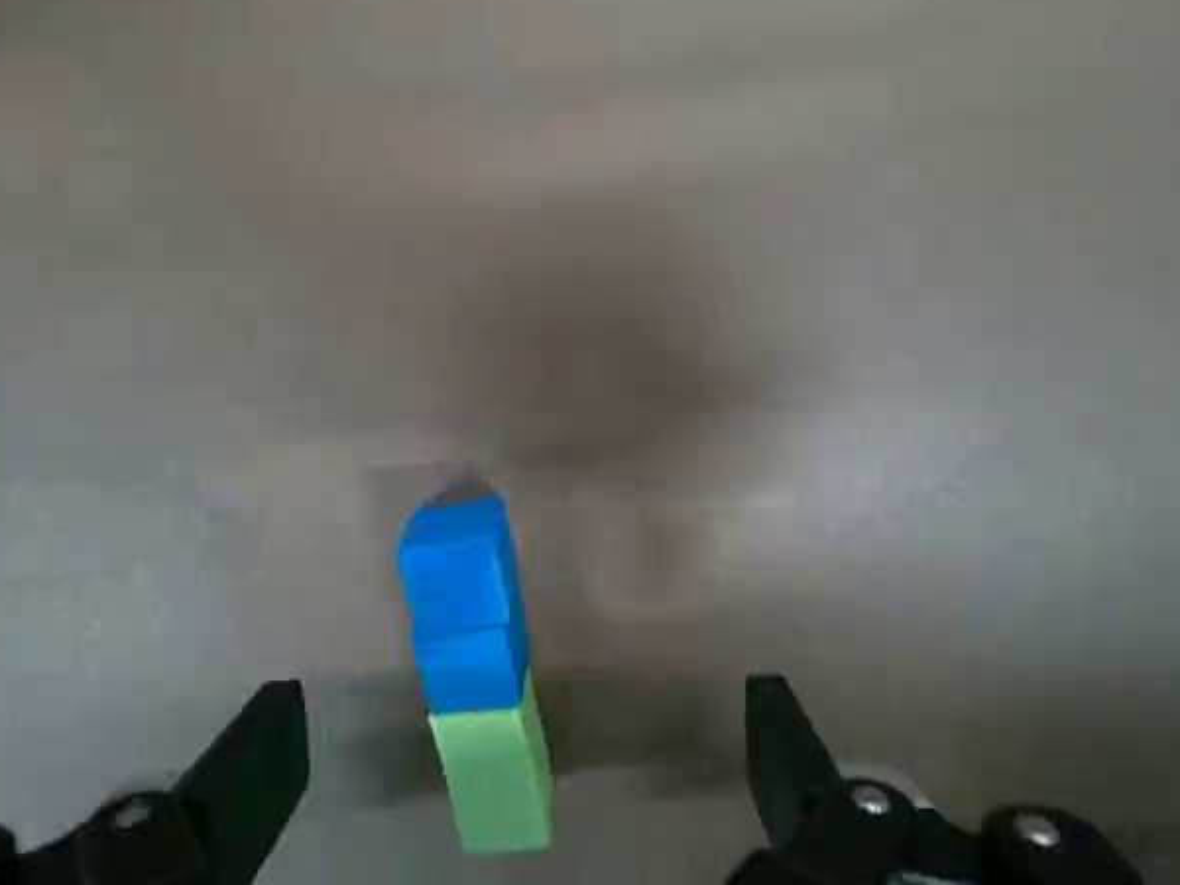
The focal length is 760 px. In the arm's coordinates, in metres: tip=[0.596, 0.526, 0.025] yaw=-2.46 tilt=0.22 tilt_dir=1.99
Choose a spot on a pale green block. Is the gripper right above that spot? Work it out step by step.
Pale green block: at (496, 758)
Spot straight below the gripper: (533, 683)
Offset right in the image ≈ -0.007 m
Offset up in the image ≈ -0.010 m
Image right, in the arm's axes = (cos(yaw), sin(yaw)) = (cos(-2.46), sin(-2.46)) = (-0.777, -0.630)
Image up, in the arm's axes = (-sin(yaw), cos(yaw)) = (0.630, -0.777)
Move = offset right × image right + offset up × image up = -0.007 × (-0.777, -0.630) + (-0.010) × (0.630, -0.777) = (-0.001, 0.012) m
New position = tip + move = (0.596, 0.526) + (-0.001, 0.012) = (0.595, 0.538) m
Distance to move = √((-0.001)² + 0.012²) = 0.012 m
Lined up (within 0.02 m)? 0.012 < 0.02, so yes
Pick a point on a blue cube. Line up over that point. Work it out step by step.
Blue cube: at (457, 551)
Spot straight below the gripper: (533, 683)
Offset right in the image ≈ -0.013 m
Offset up in the image ≈ 0.034 m
Image right, in the arm's axes = (cos(yaw), sin(yaw)) = (cos(-2.46), sin(-2.46)) = (-0.777, -0.630)
Image up, in the arm's axes = (-sin(yaw), cos(yaw)) = (0.630, -0.777)
Move = offset right × image right + offset up × image up = -0.013 × (-0.777, -0.630) + 0.034 × (0.630, -0.777) = (0.032, -0.018) m
New position = tip + move = (0.596, 0.526) + (0.032, -0.018) = (0.628, 0.508) m
Distance to move = √(0.032² + (-0.018)²) = 0.037 m
Lined up to begin with (within 0.02 m)? 0.037 ≥ 0.02, so no
